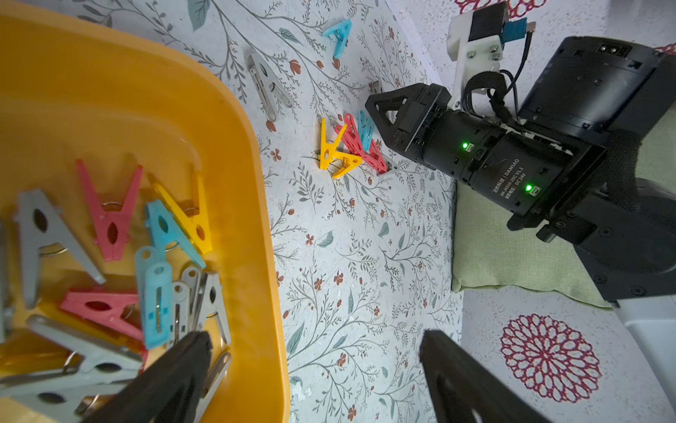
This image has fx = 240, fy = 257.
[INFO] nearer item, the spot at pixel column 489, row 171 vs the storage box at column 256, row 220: storage box at column 256, row 220
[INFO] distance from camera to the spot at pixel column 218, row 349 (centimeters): 19
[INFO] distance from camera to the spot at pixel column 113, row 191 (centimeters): 15
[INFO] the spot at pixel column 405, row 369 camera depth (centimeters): 41
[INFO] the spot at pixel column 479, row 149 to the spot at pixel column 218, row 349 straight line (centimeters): 27
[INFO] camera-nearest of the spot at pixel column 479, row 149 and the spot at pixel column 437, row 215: spot at pixel column 479, row 149
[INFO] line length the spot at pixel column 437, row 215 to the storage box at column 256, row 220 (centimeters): 49
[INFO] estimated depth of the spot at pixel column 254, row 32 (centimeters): 22
